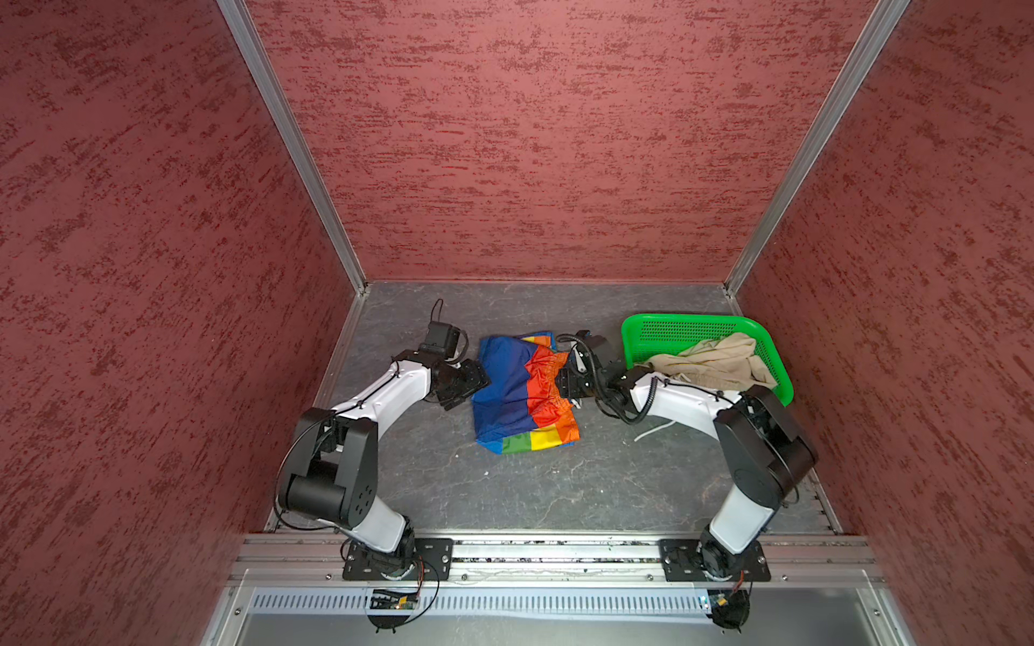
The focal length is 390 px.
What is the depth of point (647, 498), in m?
0.834
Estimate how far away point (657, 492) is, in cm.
84.3
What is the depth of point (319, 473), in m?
0.463
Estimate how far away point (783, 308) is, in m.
1.044
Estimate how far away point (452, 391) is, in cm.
79.8
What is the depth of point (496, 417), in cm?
90.5
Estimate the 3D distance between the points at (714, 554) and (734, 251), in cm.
86.1
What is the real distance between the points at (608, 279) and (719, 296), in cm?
34.6
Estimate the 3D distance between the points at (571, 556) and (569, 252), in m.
0.788
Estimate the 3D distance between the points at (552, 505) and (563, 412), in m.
0.199
